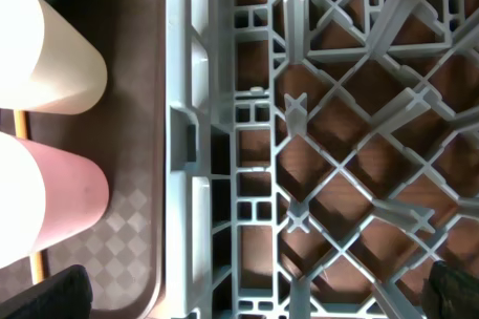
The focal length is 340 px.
Input: From the fingertips, how far forward (along the gripper axis) is the brown serving tray at (113, 11) in mm?
Output: approx. 221 millimeters
Input: What move in the plane normal to the approach direction makes the tool tip face the brown serving tray at (113, 11) head-on in mm?
Output: left 110 millimeters; up 73 millimeters
